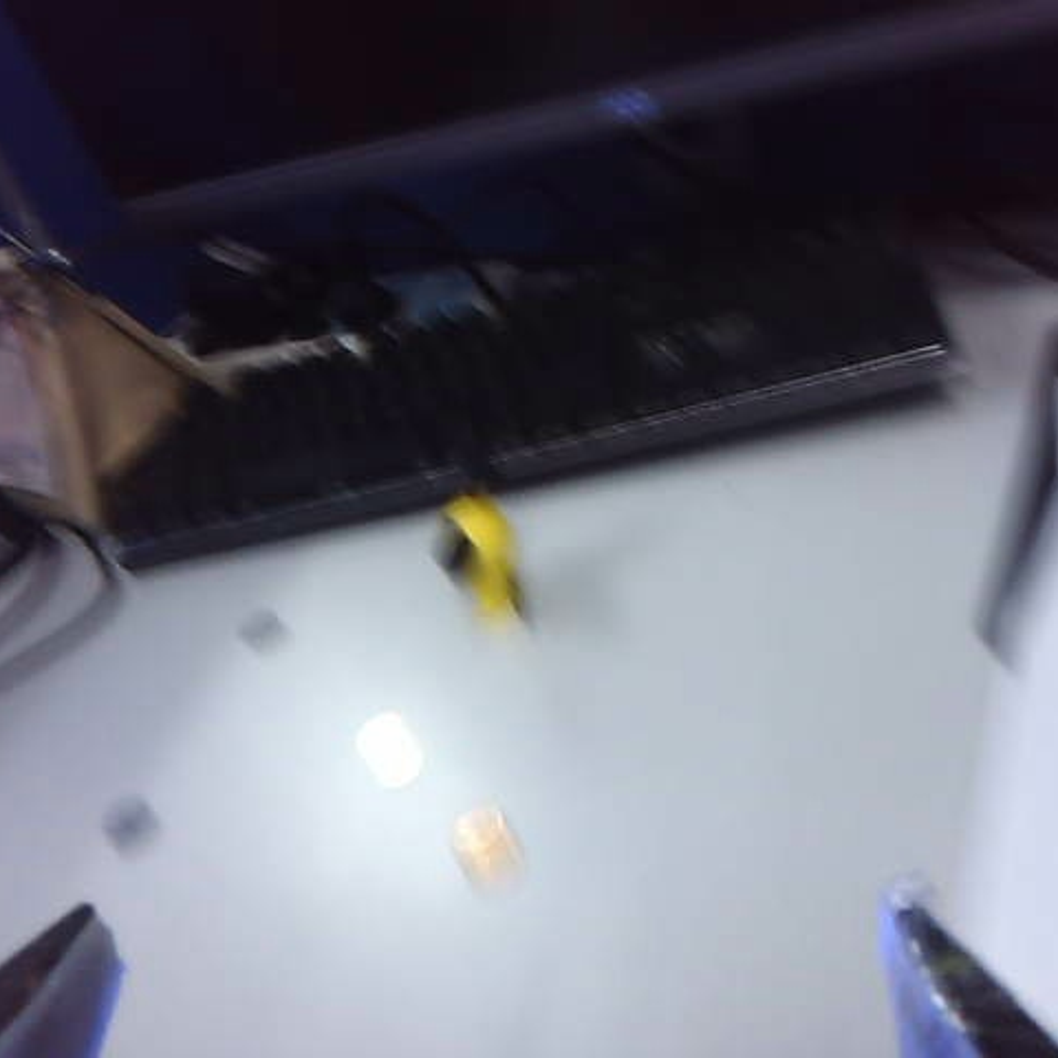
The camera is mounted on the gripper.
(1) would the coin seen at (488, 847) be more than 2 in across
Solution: no
